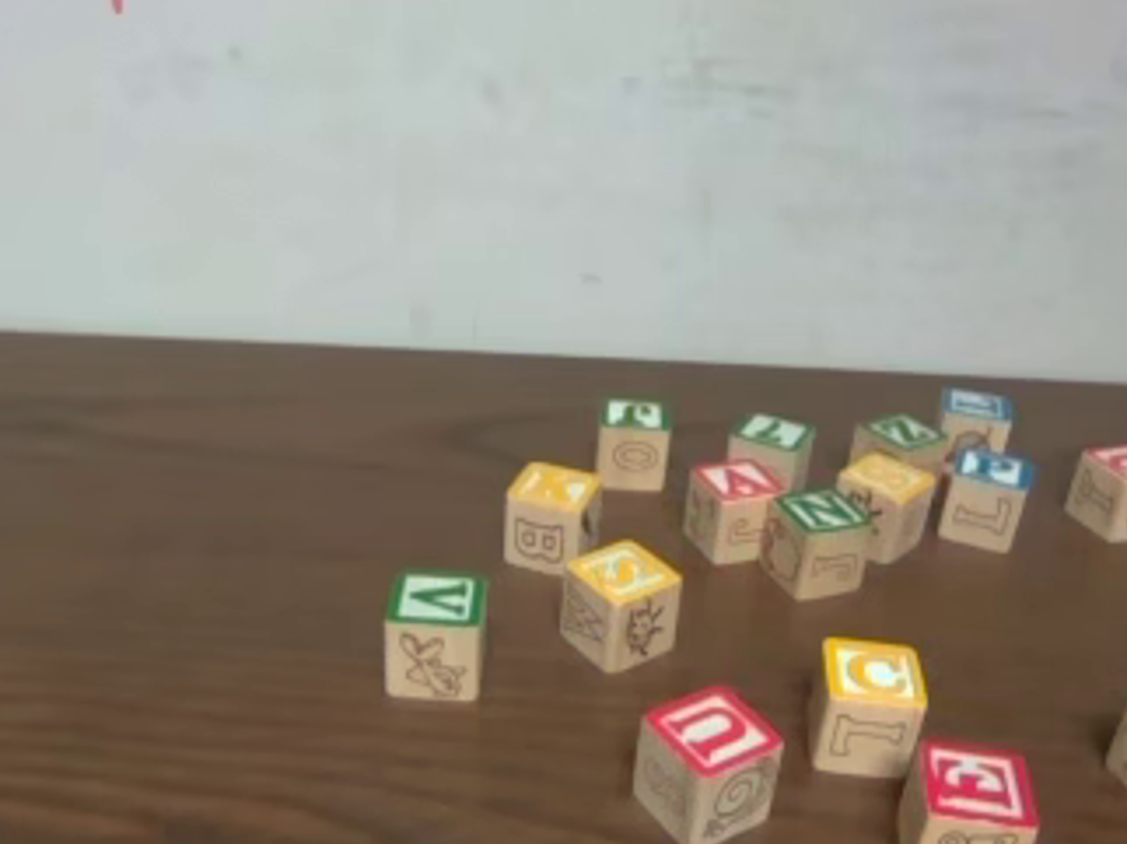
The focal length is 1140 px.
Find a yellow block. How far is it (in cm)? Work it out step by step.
Pixel: (873, 674)
Endpoints: (824, 664), (921, 678)
Apparent size = √((921 - 824)² + (678 - 664)²) = 98 px
Physical size ≈ 2.9 cm
Depth = focal length × physical size / apparent size = 1140 × 2.9 / 98 = 33.7 cm
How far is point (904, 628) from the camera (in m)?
0.421
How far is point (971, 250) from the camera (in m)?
0.598
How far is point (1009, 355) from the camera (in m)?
0.629
